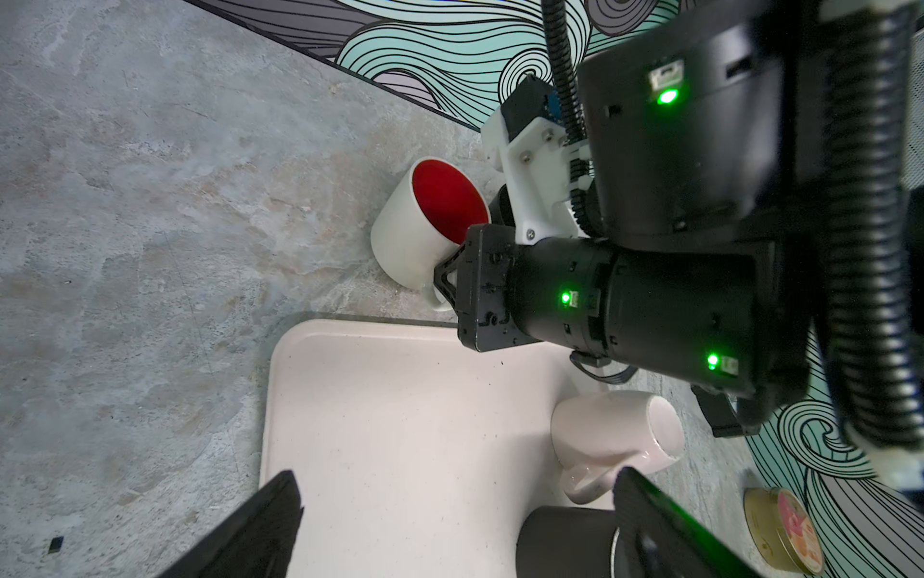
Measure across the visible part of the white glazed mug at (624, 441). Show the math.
True span ≈ 11.8 cm
Edge pixels: (556, 455), (682, 430)
Apparent span = sqrt((682 - 556)^2 + (455 - 430)^2) = 128 px
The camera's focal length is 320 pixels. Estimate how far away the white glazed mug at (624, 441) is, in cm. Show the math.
Distance from the camera = focal length * true span / apparent span = 320 * 11.8 / 128 = 29.5 cm
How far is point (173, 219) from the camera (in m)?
0.251
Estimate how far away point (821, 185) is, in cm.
8.5
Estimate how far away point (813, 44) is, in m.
0.076
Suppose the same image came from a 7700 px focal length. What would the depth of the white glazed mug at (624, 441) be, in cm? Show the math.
Distance from the camera = focal length * true span / apparent span = 7700 * 11.8 / 128 = 709.8 cm
